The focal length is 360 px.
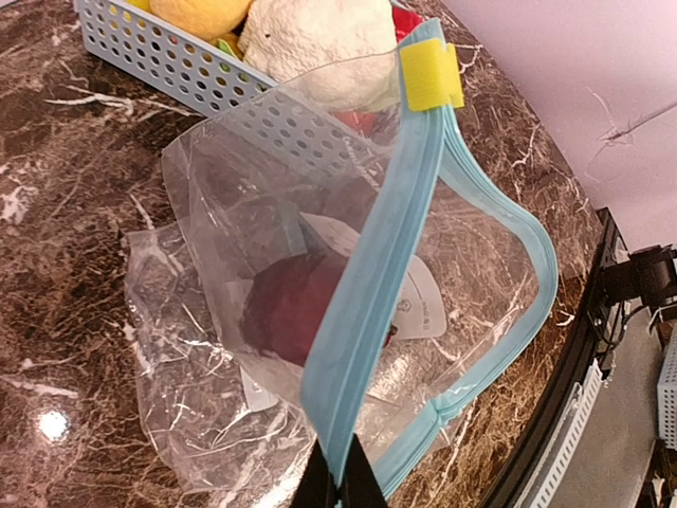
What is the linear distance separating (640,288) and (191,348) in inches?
23.14

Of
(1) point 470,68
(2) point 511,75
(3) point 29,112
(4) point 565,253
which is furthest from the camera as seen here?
(2) point 511,75

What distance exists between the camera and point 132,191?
0.771 ft

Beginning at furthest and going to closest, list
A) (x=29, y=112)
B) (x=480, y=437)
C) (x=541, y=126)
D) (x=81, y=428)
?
(x=541, y=126) → (x=480, y=437) → (x=29, y=112) → (x=81, y=428)

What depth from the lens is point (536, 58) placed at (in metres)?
0.528

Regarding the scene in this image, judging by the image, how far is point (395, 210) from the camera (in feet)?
0.236

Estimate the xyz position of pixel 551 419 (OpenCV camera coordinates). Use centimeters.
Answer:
(27.2, 20.1, 35.6)

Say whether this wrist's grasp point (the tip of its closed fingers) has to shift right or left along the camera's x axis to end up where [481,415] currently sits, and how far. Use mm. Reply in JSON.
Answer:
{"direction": "right", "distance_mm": 147}

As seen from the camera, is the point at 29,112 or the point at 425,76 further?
the point at 29,112

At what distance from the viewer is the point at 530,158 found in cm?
48.4

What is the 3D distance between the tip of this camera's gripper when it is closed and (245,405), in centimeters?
15.7

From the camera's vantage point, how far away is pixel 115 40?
0.218 m

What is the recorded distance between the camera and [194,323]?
23.1 centimetres

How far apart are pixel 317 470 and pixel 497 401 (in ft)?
1.064

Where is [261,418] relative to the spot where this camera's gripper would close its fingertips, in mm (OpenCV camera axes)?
(-49, 59, 139)

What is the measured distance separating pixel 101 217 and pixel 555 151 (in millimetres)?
666

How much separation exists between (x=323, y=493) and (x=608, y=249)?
2.285ft

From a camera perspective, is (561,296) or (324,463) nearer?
(324,463)

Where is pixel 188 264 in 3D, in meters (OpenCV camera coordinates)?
(-0.098, 0.006, 0.240)

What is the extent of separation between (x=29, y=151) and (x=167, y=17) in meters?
0.146

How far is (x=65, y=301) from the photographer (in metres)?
0.195

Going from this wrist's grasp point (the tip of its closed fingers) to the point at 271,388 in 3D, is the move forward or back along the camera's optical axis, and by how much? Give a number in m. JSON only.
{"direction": "forward", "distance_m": 0.140}

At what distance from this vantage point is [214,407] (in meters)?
0.220

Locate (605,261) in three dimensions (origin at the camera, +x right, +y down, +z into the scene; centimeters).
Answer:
(48.1, 1.2, 50.6)

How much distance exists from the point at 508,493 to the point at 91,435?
0.392 meters

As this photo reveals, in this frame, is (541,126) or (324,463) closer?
(324,463)

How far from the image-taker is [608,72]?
1.488ft
